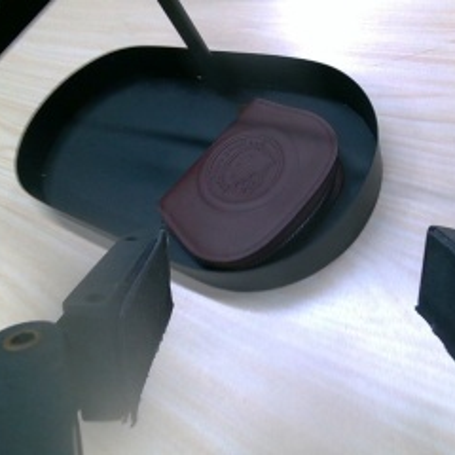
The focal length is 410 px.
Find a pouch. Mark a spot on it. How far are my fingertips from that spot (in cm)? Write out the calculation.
Where the fingertips would meet: pixel (291, 251), depth ≈ 11.2 cm
Pouch: pixel (256, 181), depth ≈ 23.2 cm
Ahead = object depth - fingertip depth = 23.2 - 11.2 = 12.0 cm
Right of the fingertips ≈ -1.0 cm
Down from the fingertips ≈ -3.2 cm
Total distance = sqrt(ahead^2 + right^2 + down^2) = sqrt(12.0^2 + (-1.0)^2 + (-3.2)^2) = 12.5 cm
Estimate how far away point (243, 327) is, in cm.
22.4
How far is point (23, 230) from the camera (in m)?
0.33
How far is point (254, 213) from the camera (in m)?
0.22
